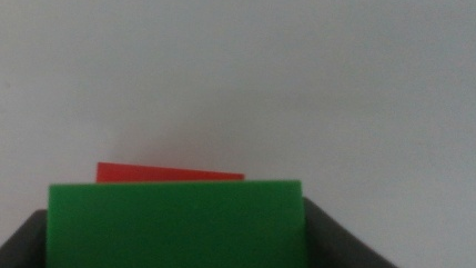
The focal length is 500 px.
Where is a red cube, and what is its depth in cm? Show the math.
Location: (169, 174)
Edge pixels: (97, 172), (233, 172)
Apparent span = 233 - 97 = 136 px
Physical span ≈ 5.9 cm
Depth = focal length · physical span / apparent span = 500 · 5.9 / 136 = 21.7 cm
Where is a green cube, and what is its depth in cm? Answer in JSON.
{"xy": [174, 247], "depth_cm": 10.0}
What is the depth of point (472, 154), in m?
0.23
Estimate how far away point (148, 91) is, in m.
0.23
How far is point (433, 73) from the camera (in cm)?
23.6
